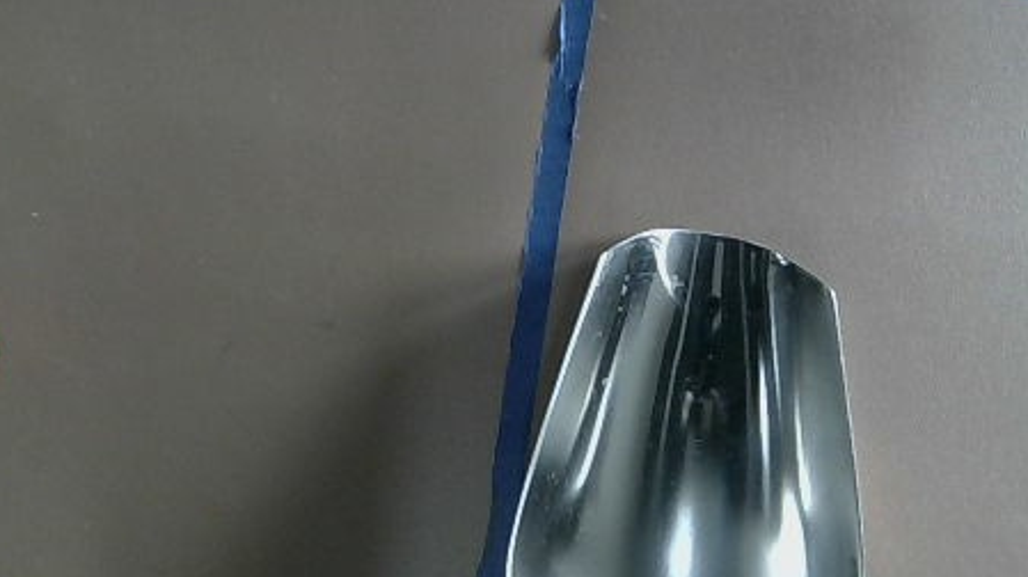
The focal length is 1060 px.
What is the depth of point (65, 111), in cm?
33.2
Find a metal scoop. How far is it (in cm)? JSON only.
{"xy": [685, 546], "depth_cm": 30.5}
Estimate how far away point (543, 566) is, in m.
0.304
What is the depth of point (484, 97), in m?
0.332
